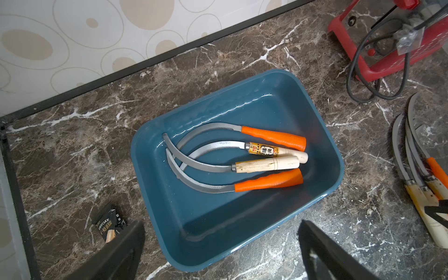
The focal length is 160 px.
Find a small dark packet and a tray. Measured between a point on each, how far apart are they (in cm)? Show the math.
Small dark packet: at (109, 223), depth ≈ 29.2 cm
Tray: at (204, 225), depth ≈ 31.7 cm
Difference across the image ≈ 17.5 cm
Depth difference = 31.7 - 29.2 = 2.5 cm
Straight-line distance = sqrt(difference across the image^2 + depth difference^2) = sqrt(17.5^2 + 2.5^2) = 17.7 cm
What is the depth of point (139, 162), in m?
0.277
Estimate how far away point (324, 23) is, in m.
0.444
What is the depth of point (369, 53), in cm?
36.3
